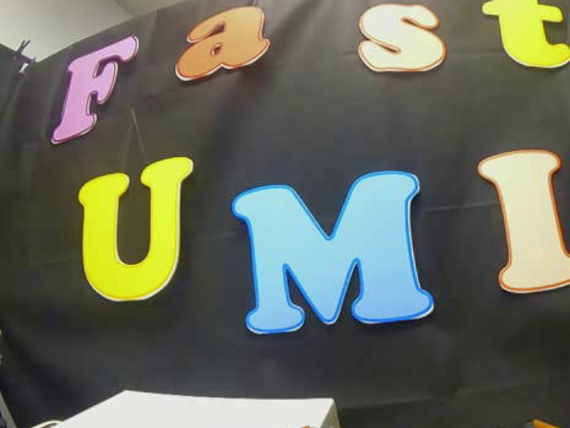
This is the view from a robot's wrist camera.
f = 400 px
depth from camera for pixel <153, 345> 0.760 metres
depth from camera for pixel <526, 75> 0.666 metres
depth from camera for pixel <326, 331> 0.680 metres
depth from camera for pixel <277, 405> 0.528 metres
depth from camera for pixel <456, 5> 0.742 metres
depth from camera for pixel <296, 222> 0.730 metres
